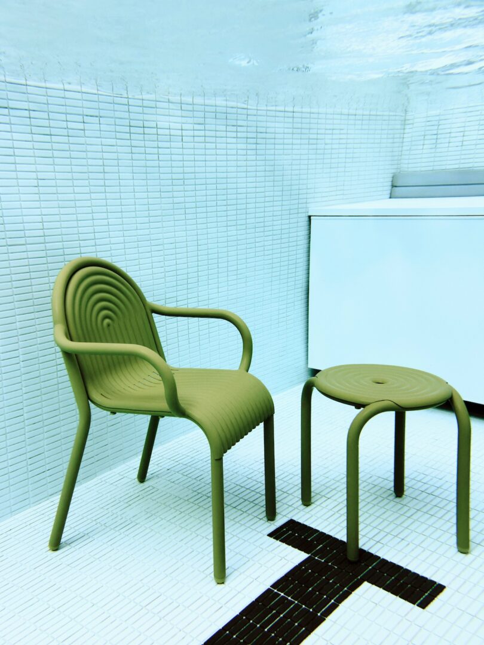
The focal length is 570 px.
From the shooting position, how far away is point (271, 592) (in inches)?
59.8

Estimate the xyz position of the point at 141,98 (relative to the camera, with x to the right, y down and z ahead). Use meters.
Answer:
(-0.37, -0.84, 2.11)

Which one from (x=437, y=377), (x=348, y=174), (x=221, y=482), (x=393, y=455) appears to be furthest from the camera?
(x=348, y=174)

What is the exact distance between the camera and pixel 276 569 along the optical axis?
1.61 metres

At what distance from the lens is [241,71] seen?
158 cm

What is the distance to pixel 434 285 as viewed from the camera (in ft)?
8.37

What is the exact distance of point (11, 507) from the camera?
1.94 m

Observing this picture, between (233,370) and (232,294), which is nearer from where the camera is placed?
(233,370)

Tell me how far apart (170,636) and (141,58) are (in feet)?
4.68

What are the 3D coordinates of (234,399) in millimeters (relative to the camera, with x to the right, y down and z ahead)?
(-22, 227, 1654)

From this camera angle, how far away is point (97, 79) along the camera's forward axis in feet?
6.04

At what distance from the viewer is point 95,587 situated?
156 cm

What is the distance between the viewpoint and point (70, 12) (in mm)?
1045

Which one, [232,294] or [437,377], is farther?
[232,294]

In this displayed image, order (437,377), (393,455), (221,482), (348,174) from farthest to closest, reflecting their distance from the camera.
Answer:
1. (348,174)
2. (393,455)
3. (437,377)
4. (221,482)

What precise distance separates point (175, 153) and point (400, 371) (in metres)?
1.23

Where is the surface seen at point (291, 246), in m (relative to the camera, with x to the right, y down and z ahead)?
(0.25, -0.39, 2.92)

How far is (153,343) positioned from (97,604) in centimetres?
83

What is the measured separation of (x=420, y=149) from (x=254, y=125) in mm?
1288

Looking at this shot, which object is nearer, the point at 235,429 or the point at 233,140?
the point at 235,429

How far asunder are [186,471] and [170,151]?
127cm

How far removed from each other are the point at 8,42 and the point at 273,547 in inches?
60.3

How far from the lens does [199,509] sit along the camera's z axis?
6.40 ft
